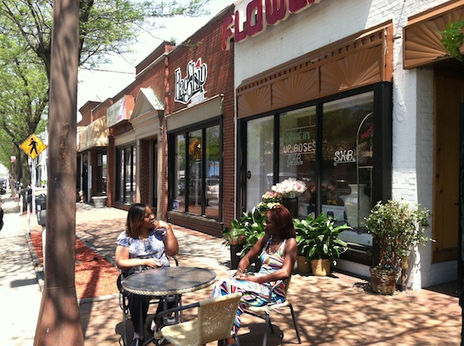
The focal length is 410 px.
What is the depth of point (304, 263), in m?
6.516
